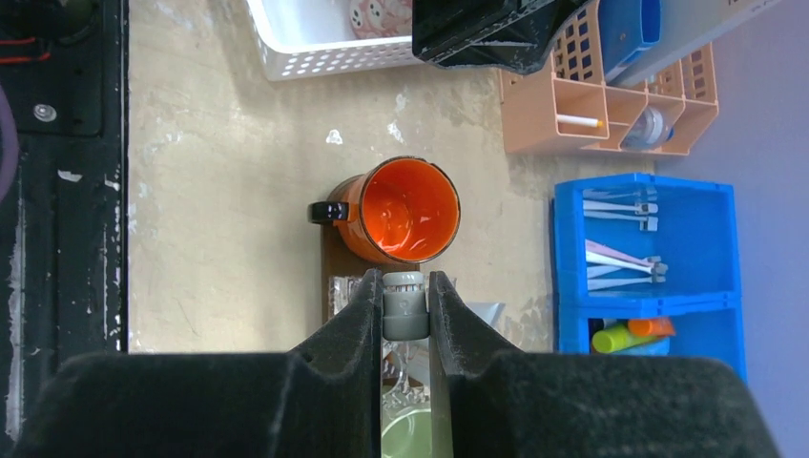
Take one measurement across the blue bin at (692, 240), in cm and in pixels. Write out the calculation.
True size ≈ 15.9 cm
Edge pixels: (640, 174), (651, 316)
Size in the image = sqrt((651 - 640)^2 + (316 - 174)^2) = 142 px
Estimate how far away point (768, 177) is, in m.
0.54
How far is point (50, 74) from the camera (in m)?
0.32
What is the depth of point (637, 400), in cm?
3.1
